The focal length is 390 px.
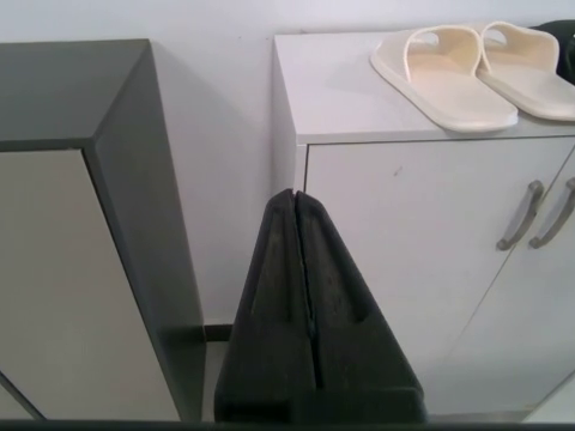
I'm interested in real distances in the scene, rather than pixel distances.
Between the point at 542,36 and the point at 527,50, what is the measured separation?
0.059ft

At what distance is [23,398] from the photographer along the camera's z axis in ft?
1.88

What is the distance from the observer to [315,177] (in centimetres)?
35.0

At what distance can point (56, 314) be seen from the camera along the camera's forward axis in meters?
0.45

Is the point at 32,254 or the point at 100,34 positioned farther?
the point at 100,34

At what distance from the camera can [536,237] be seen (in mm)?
427

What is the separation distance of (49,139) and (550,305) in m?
0.60

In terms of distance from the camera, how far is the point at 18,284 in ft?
1.35

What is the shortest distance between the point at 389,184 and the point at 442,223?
0.272 ft

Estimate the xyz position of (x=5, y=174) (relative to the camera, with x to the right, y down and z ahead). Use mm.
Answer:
(-242, -36, 319)

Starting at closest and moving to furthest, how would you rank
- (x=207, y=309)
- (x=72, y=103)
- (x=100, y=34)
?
1. (x=72, y=103)
2. (x=100, y=34)
3. (x=207, y=309)

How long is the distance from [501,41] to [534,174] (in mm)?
149

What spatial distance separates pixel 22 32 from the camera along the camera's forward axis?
1.524ft

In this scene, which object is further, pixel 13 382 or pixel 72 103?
pixel 13 382

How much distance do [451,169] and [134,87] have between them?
0.34 meters

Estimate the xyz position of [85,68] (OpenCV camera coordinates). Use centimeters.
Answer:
(-22.1, -16.1, 41.4)

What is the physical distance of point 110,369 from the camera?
54.3 cm

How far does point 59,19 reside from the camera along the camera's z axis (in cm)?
46.0

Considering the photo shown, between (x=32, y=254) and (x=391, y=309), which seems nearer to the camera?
(x=32, y=254)

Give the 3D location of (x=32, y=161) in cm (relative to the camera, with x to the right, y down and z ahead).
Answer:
(-21.3, -4.6, 31.4)

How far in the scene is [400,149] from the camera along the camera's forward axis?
1.105 feet

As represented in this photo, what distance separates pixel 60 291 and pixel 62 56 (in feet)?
0.89

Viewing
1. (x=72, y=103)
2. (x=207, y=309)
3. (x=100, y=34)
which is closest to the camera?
(x=72, y=103)
